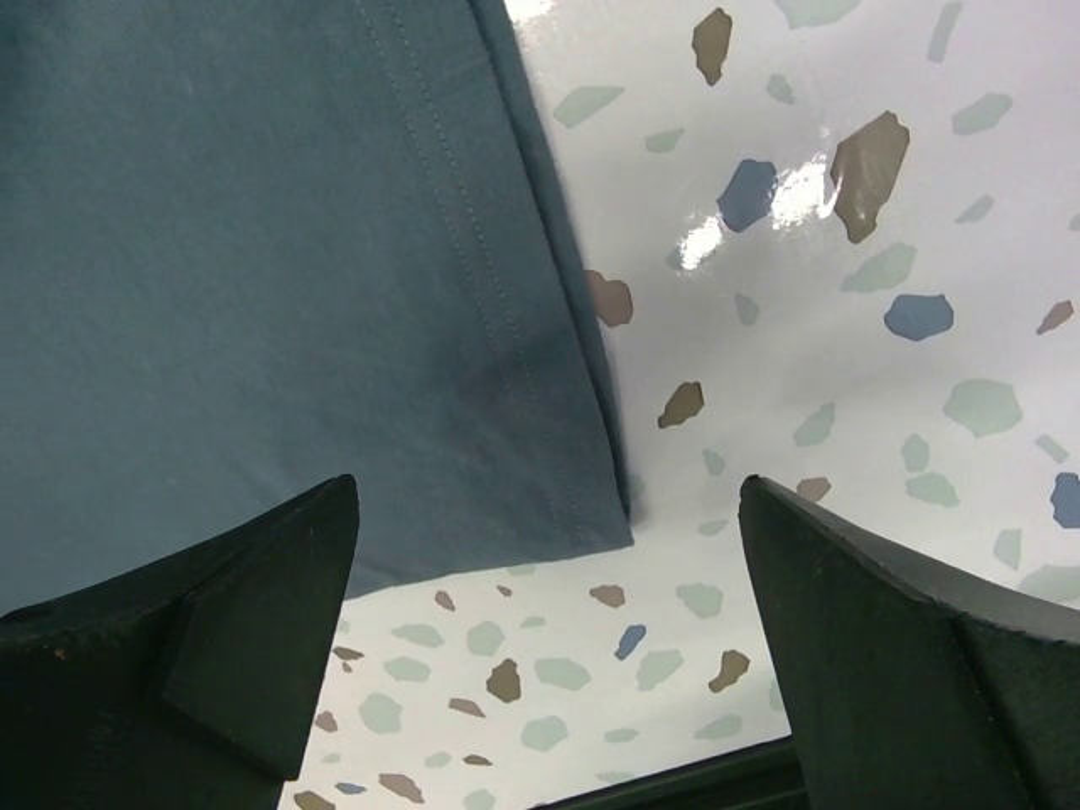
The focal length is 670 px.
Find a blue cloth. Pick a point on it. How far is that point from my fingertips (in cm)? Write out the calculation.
Where the fingertips would meet: pixel (547, 495), depth ≈ 14.9 cm
Blue cloth: pixel (291, 265), depth ≈ 16.4 cm
Forward = object depth − fingertip depth = 16.4 − 14.9 = 1.5 cm
Right of the fingertips ≈ -6.4 cm
Down from the fingertips ≈ -5.5 cm
Distance = √(forward² + right² + down²) = √(1.5² + (-6.4)² + (-5.5)²) = 8.6 cm
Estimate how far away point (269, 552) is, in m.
0.103
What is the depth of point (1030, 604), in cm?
7.7
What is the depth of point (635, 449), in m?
0.180
